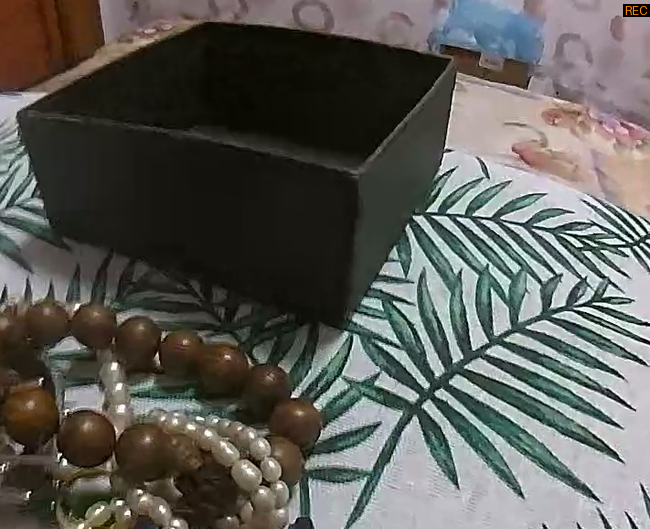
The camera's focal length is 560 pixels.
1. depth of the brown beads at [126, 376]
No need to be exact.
6 inches
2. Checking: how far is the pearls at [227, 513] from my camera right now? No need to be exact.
5 inches
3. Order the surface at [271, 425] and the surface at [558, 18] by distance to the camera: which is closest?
the surface at [271, 425]
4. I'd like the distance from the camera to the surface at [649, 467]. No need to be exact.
6 inches
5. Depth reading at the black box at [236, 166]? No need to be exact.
6 inches
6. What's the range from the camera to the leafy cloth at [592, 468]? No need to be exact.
6 inches
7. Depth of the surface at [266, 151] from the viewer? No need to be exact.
6 inches
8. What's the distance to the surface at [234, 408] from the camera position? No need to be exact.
6 inches
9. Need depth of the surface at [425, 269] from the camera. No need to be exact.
8 inches
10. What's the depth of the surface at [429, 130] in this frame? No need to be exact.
8 inches
